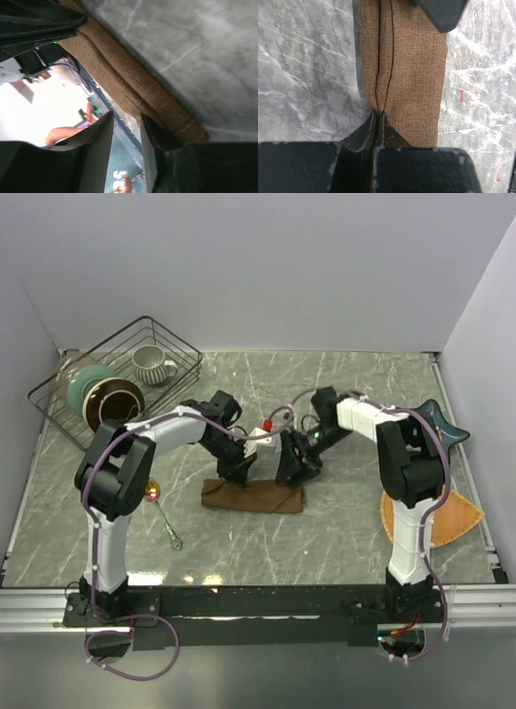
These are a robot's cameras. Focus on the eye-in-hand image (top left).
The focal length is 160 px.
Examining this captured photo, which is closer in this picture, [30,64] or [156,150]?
[156,150]

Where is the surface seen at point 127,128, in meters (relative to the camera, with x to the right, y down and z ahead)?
(-0.010, 0.077, 0.364)

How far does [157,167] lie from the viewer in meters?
0.061

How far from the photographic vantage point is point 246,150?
0.106 ft

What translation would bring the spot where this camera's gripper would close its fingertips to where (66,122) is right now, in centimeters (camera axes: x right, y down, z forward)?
(-105.5, 42.0, 242.5)

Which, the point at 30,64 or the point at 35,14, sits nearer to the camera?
the point at 35,14

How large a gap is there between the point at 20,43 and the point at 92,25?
0.056 meters

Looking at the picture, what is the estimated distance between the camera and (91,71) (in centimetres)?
16.7

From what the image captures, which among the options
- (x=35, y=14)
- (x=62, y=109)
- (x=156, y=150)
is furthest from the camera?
(x=62, y=109)

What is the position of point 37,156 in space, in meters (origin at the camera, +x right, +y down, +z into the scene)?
(-0.025, 0.016, 0.042)

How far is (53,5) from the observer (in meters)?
0.133

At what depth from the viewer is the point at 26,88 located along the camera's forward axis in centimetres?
108.1

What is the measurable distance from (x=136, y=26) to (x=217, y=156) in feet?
0.257

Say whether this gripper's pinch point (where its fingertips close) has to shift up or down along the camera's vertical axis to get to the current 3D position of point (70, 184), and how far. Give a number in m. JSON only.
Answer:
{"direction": "down", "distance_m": 0.017}

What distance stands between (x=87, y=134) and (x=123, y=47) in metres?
0.069

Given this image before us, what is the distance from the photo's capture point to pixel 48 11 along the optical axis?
0.415 feet

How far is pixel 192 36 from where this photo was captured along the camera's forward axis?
0.199 feet

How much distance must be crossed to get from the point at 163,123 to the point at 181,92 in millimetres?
27

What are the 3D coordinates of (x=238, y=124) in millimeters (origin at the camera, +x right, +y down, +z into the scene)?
(45, 12, 66)

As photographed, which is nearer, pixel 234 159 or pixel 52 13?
pixel 234 159

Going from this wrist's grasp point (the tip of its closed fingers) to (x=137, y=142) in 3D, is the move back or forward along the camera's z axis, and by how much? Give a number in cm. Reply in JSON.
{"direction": "forward", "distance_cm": 21.6}

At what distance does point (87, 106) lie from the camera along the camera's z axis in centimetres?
108.4

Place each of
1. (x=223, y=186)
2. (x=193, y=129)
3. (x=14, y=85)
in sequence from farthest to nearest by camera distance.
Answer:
1. (x=14, y=85)
2. (x=193, y=129)
3. (x=223, y=186)

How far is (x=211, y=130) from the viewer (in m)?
0.086

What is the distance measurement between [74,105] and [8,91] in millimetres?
962

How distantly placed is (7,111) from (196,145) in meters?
3.007

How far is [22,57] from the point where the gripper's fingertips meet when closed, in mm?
410
